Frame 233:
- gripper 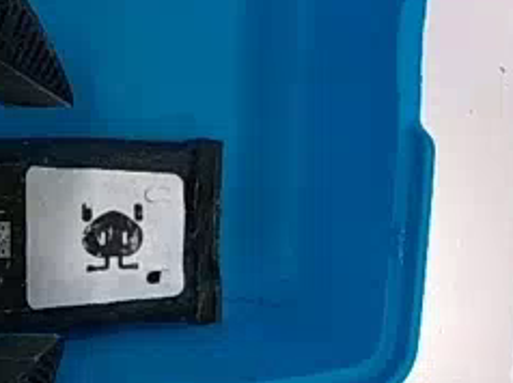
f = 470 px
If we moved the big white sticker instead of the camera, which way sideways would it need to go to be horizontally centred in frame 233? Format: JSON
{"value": "right"}
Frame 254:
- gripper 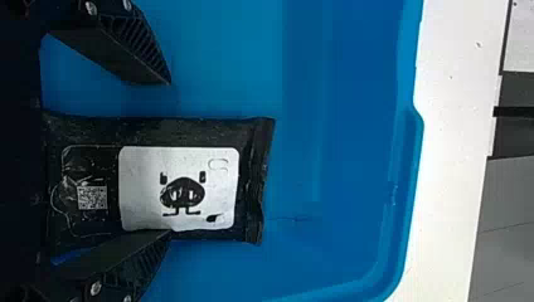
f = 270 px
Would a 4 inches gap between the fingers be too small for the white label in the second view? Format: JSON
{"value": false}
